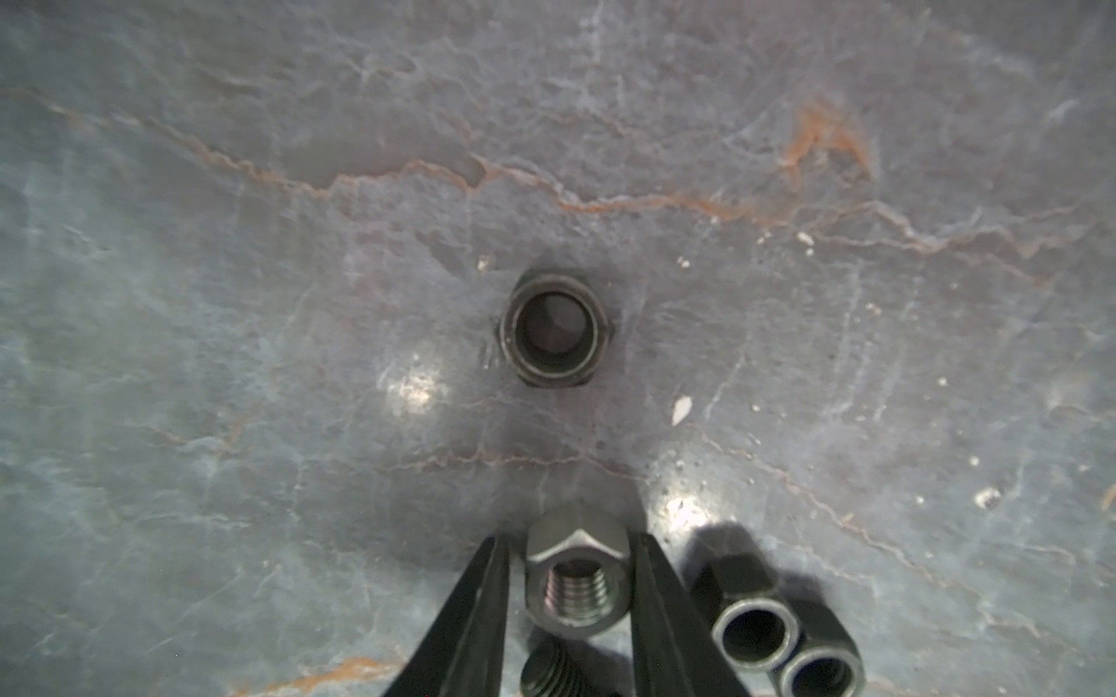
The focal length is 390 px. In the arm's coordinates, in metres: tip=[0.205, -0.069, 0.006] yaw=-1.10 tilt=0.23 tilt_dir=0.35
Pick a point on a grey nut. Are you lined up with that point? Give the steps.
Grey nut: at (577, 582)
Going straight down, the gripper lands at: (562, 562)
Offset right in the image ~ 0.004 m
Offset up in the image ~ -0.005 m
Image right, in the arm's axes = (cos(yaw), sin(yaw)) = (cos(-1.10), sin(-1.10)) = (0.454, -0.891)
Image up, in the arm's axes = (-sin(yaw), cos(yaw)) = (0.891, 0.454)
Move = offset right * image right + offset up * image up = 0.004 * (0.454, -0.891) + (-0.005) * (0.891, 0.454) = (-0.003, -0.006) m
Target = tip + move = (0.205, -0.069) + (-0.003, -0.006) = (0.202, -0.075) m
Distance to move = sqrt((-0.003)**2 + (-0.006)**2) = 0.007 m
Lined up (within 0.02 m)? 0.007 < 0.02, so yes
